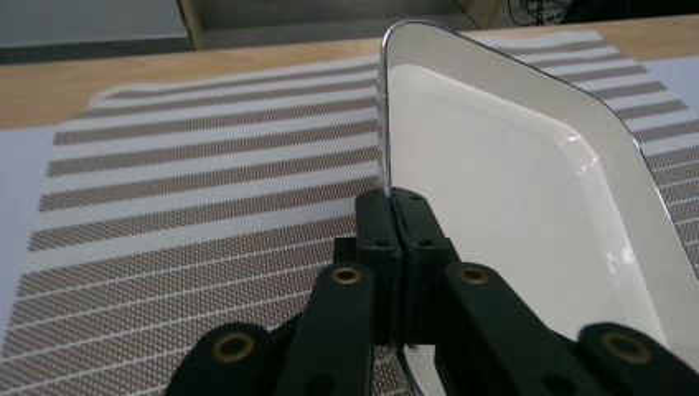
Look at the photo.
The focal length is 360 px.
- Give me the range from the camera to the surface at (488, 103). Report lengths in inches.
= 7.5
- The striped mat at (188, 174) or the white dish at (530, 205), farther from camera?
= striped mat
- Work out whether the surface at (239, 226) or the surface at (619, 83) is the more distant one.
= surface at (619, 83)
